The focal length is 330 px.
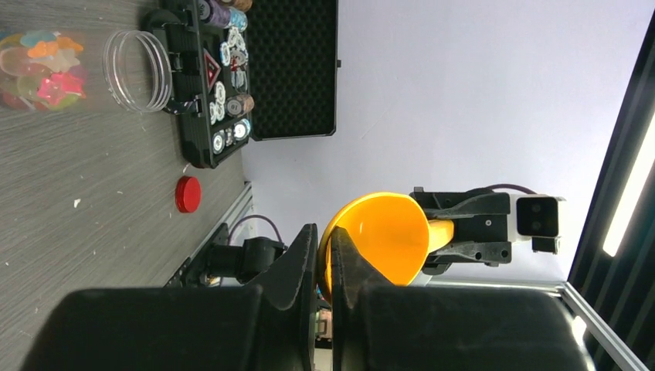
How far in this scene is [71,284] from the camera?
0.339m

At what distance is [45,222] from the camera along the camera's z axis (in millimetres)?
308

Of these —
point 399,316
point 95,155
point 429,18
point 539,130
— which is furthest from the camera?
point 539,130

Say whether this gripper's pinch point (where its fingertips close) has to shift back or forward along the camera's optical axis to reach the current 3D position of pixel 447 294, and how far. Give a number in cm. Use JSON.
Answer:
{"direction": "back", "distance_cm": 11.6}

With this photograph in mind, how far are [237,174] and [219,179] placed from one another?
111 millimetres

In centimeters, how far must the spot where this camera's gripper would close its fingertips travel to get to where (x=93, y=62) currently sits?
22.2

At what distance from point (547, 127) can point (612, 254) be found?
1346 millimetres

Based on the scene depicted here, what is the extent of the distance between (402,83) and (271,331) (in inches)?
32.52

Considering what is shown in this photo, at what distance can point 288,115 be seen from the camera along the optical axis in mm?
772

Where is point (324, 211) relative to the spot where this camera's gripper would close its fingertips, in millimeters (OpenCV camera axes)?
(-4, 49, 800)

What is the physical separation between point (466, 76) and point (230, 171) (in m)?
0.601

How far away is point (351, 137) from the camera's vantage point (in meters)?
0.860

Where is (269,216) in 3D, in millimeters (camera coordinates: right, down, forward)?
(-166, 82, 970)

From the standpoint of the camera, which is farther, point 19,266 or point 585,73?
point 585,73

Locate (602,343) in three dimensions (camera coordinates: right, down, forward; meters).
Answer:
(0.680, 0.384, 0.814)

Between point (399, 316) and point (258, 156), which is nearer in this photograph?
point (399, 316)

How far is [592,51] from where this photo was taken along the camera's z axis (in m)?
0.746

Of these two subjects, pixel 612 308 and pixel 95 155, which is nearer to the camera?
pixel 95 155

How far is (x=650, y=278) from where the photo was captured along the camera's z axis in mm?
1552

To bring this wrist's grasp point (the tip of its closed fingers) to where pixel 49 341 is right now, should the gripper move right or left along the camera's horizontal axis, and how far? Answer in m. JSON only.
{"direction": "left", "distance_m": 0.023}

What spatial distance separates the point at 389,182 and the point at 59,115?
0.724 meters

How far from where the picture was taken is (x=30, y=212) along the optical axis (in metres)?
0.293

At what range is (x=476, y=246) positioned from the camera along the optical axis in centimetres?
32.9

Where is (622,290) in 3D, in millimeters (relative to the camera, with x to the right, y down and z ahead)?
(1522, 528, 1702)

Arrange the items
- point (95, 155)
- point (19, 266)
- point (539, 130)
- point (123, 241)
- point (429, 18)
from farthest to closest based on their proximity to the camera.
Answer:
point (539, 130) → point (429, 18) → point (123, 241) → point (95, 155) → point (19, 266)

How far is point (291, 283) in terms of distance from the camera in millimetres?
79

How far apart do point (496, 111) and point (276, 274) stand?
86.5 cm
